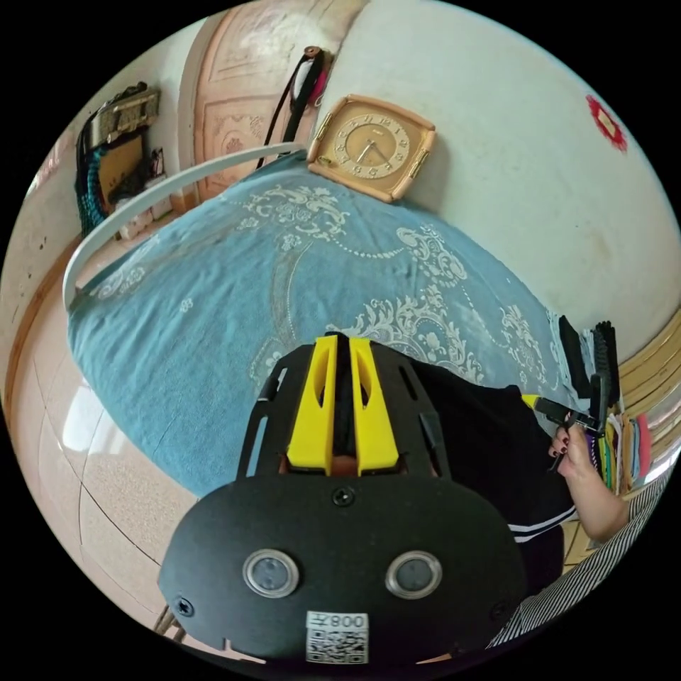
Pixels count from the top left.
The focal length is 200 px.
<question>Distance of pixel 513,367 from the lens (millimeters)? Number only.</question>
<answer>532</answer>
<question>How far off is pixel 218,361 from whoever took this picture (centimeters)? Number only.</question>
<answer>30.5</answer>
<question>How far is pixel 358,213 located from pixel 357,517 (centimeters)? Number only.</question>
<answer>81.7</answer>
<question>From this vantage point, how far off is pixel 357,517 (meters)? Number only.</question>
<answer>0.043</answer>
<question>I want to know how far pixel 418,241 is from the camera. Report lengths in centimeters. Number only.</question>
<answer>67.3</answer>
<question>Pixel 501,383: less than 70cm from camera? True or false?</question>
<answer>True.</answer>
